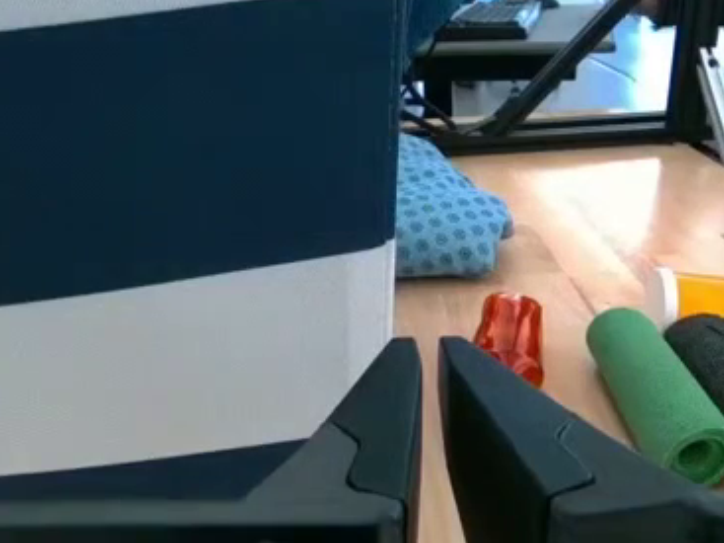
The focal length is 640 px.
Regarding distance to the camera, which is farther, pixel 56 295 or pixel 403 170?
pixel 403 170

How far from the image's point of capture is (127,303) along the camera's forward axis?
5.79 inches

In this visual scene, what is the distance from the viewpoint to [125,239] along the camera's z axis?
0.464 feet

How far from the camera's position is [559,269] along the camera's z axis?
490 millimetres

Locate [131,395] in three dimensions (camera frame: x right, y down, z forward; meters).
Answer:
(-0.056, 0.030, 0.156)

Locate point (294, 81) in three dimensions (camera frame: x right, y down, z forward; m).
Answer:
(-0.014, -0.040, 0.133)

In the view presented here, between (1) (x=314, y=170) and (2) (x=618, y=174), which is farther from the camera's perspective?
(2) (x=618, y=174)

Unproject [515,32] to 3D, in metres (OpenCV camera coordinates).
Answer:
(0.268, -0.416, 1.095)

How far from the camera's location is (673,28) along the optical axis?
729mm

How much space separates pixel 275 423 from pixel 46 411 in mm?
55

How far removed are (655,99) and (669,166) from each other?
7.77 inches

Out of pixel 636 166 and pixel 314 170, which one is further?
pixel 636 166

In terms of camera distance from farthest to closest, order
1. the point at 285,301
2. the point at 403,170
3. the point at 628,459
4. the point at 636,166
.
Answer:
1. the point at 636,166
2. the point at 403,170
3. the point at 285,301
4. the point at 628,459

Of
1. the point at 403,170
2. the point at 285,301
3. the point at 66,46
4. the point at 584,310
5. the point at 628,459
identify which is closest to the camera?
the point at 628,459

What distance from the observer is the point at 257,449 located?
164 mm

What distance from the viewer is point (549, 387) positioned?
36.4 cm

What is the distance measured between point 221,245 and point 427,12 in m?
0.471

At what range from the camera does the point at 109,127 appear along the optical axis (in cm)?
13.2

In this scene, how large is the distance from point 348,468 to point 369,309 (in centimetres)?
9.0

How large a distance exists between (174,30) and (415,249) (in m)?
0.355

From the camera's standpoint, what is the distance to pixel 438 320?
17.08 inches

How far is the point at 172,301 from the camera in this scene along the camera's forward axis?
0.148 metres
